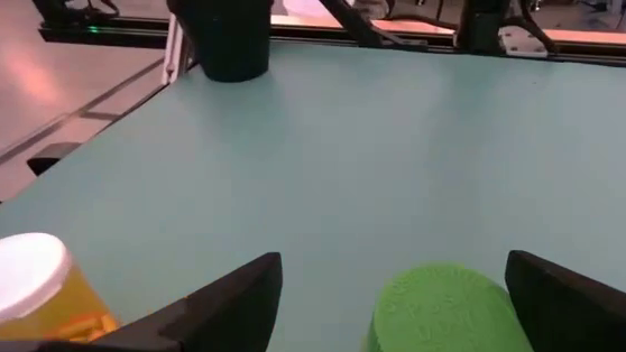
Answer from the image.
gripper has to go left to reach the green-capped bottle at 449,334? No
